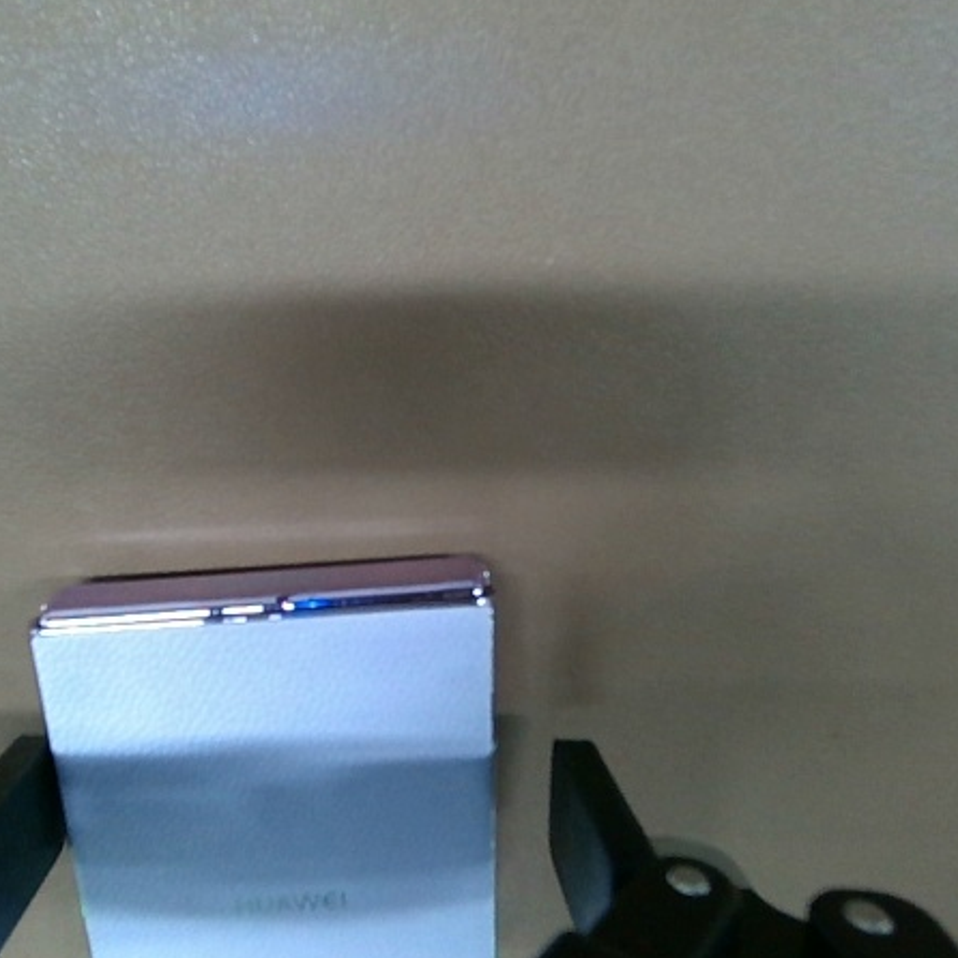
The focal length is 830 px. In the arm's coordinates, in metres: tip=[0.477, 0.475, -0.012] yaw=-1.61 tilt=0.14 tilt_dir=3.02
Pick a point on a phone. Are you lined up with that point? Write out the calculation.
Phone: at (263, 757)
Where the gripper would land: (315, 761)
Gap right in the image ~ -0.008 m
Gap up in the image ~ 0.016 m
Image right, in the arm's axes = (cos(yaw), sin(yaw)) = (cos(-1.61), sin(-1.61)) = (-0.039, -0.999)
Image up, in the arm's axes = (-sin(yaw), cos(yaw)) = (0.999, -0.039)
Move = gap right * image right + gap up * image up = -0.008 * (-0.039, -0.999) + 0.016 * (0.999, -0.039) = (0.016, 0.007) m
Target = tip + move = (0.477, 0.475) + (0.016, 0.007) = (0.493, 0.482) m
Distance to move = sqrt(0.016**2 + 0.007**2) = 0.017 m
Lined up (within 0.02 m)? 0.017 < 0.02, so yes
